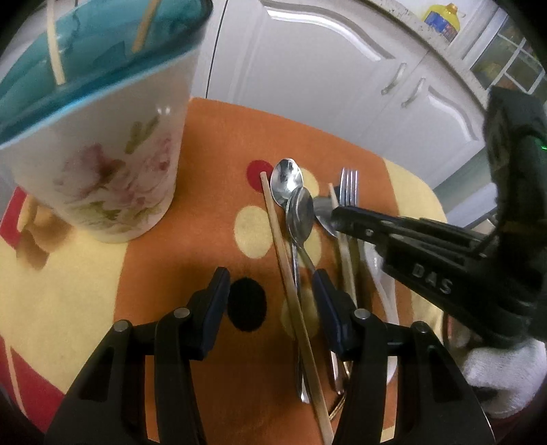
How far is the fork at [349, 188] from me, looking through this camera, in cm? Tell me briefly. The fork at [349, 188] sits 19.8 cm from the camera.
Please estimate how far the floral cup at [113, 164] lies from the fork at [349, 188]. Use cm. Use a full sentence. The estimated distance from the fork at [349, 188] to the floral cup at [113, 164] is 19.5 cm.
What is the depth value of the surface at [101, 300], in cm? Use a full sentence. The z-distance from the camera to the surface at [101, 300] is 9.9 cm.
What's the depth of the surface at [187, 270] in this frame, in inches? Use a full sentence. The surface at [187, 270] has a depth from the camera of 5.1 in.
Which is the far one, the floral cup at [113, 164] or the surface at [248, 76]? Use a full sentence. Given the floral cup at [113, 164] and the surface at [248, 76], the farther one from the lens is the surface at [248, 76].
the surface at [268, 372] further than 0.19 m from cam no
